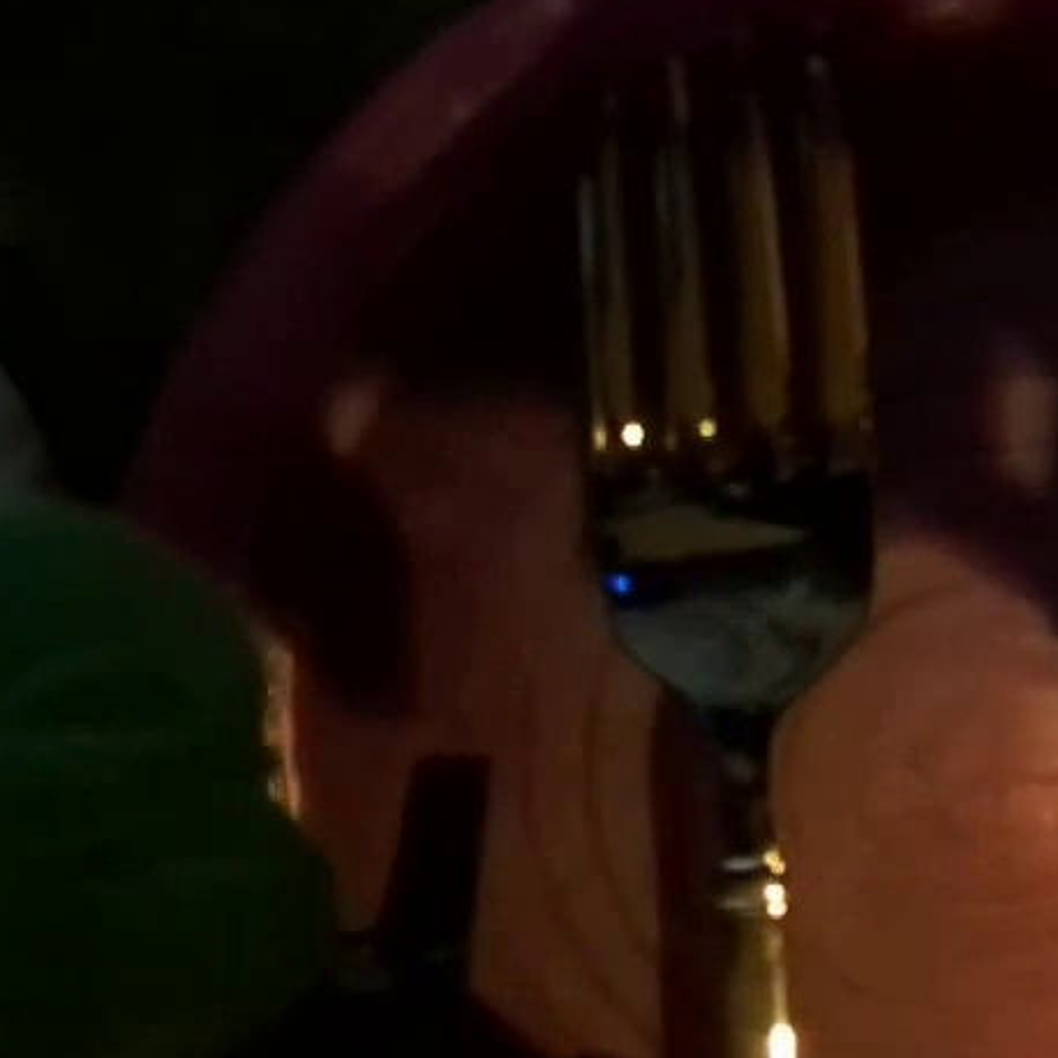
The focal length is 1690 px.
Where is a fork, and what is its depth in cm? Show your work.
Location: (724, 391)
Endpoints: (616, 634), (860, 626)
Apparent size = √((860 − 616)² + (634 − 626)²) = 244 px
True size ≈ 2.3 cm
Depth = focal length × true size / apparent size = 1690 × 2.3 / 244 = 15.9 cm
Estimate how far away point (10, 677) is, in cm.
8.0
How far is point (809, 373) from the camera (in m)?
0.149
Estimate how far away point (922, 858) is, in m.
0.185
